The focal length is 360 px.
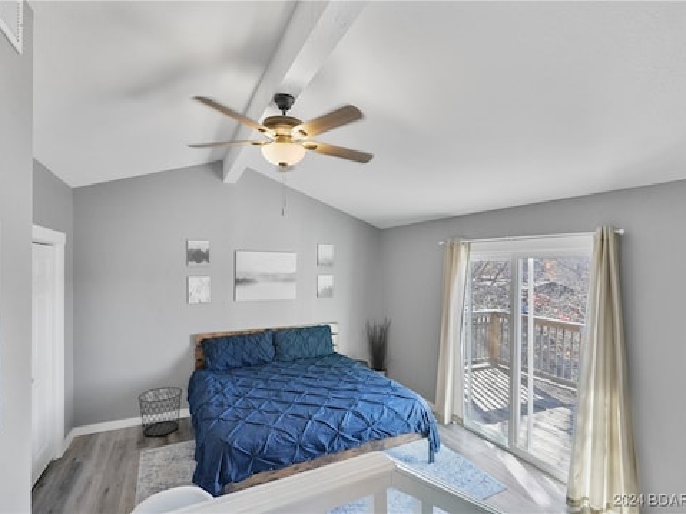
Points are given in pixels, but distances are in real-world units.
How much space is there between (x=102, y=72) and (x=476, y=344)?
385 centimetres

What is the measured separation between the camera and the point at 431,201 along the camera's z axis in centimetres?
368

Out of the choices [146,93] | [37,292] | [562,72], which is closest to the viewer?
[562,72]

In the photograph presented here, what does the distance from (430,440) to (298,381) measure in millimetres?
1253

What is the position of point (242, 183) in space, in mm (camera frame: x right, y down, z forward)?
(-1215, -873, 4282)

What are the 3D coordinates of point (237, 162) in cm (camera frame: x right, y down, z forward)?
(-104, -92, 347)

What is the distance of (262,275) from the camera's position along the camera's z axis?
4367 millimetres

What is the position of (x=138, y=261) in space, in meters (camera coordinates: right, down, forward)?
(-2.18, 0.05, 3.73)

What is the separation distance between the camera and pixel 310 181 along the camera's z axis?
410cm

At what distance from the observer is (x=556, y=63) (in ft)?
5.46

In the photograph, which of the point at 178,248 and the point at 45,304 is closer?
the point at 45,304

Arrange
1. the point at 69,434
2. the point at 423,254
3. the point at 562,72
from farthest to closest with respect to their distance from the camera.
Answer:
the point at 423,254 → the point at 69,434 → the point at 562,72

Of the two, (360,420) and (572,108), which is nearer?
(572,108)

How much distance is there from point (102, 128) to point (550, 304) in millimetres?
3717

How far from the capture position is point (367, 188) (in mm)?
3792

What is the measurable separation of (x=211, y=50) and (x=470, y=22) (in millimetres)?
1241

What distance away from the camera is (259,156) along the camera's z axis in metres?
3.76

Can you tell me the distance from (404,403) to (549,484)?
1256 mm

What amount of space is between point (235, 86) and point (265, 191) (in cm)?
222

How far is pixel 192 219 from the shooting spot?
3996 millimetres

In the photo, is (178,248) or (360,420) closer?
(360,420)

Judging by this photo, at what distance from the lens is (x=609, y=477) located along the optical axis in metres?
2.51

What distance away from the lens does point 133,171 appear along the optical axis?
11.5 feet
